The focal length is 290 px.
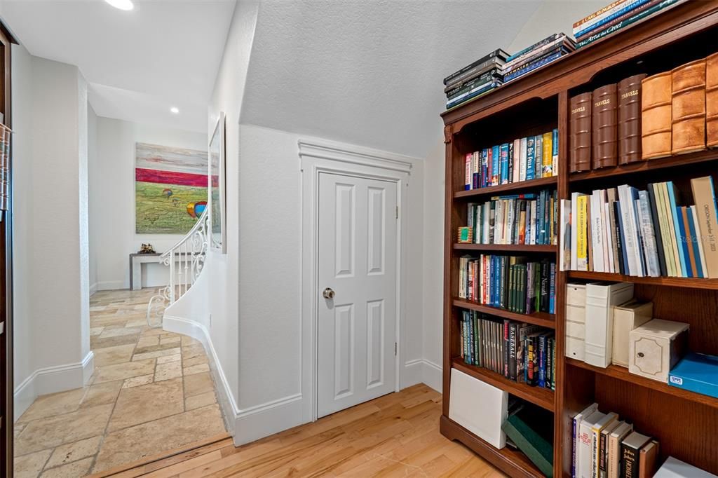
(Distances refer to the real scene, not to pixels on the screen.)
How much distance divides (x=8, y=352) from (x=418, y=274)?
2358mm

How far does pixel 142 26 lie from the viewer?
6.64ft

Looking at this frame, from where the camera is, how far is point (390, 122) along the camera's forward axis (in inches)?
83.3

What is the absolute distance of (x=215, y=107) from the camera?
8.91 ft

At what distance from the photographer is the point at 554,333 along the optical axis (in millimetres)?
1459

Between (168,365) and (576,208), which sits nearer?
(576,208)

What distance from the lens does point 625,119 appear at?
1095 millimetres

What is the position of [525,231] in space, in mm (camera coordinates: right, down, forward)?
(878, -39, 1527)

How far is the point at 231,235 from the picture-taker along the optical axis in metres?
1.96

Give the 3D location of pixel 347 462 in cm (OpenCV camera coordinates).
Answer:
(-7, 126, 163)

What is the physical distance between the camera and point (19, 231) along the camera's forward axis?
2.16m

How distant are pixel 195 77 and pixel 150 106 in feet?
8.71

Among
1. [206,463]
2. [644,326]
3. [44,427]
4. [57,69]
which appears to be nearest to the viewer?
[644,326]

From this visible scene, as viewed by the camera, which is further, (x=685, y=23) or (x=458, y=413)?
(x=458, y=413)

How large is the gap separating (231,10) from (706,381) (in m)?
2.93

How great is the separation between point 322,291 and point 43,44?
2767 millimetres

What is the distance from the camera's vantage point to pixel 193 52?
2.31 metres

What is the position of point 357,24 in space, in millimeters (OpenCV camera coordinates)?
(-9, -1144, 1546)

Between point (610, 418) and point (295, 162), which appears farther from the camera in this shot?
point (295, 162)

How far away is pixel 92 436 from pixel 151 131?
5930 millimetres

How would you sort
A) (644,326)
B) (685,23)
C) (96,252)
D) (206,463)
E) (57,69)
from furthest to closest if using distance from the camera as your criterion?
1. (96,252)
2. (57,69)
3. (206,463)
4. (644,326)
5. (685,23)

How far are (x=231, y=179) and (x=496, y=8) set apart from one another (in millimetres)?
1975

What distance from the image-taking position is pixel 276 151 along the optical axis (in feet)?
6.16
